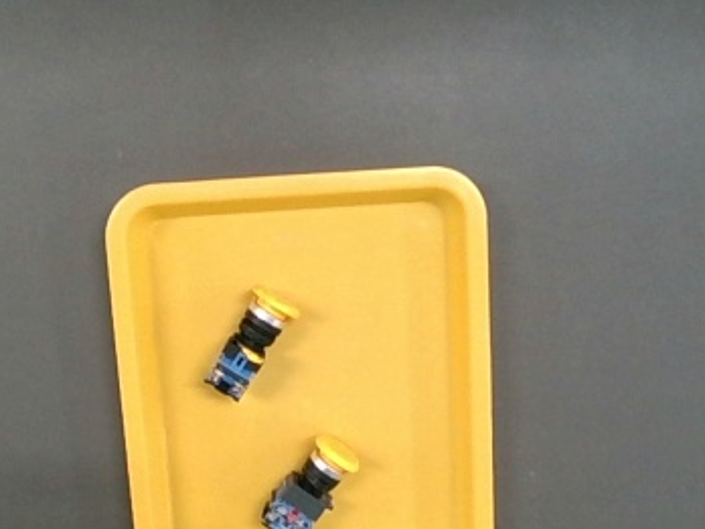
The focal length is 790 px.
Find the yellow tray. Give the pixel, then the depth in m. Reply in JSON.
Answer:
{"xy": [400, 325], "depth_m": 0.589}

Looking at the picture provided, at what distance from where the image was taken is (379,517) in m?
0.595

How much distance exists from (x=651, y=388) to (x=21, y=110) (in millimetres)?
508

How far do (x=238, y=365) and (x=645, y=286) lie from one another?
0.306 meters

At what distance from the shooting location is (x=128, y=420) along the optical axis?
0.543 metres

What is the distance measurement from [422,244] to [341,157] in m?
0.086

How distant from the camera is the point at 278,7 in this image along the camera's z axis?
0.567 metres

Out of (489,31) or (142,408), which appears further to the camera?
(489,31)

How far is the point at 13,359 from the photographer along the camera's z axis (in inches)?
22.04

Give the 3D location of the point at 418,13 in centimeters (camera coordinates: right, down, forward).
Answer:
(4.4, -17.5, 57.8)

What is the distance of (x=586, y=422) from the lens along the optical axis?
0.607 metres

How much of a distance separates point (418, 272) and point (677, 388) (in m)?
0.216

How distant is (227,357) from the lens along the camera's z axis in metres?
0.536

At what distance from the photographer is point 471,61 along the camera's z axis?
58.4 centimetres

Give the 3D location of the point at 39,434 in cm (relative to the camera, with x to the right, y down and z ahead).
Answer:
(-23.7, 12.8, 56.5)

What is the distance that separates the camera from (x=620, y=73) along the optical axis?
595 millimetres

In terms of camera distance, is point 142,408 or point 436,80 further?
point 436,80
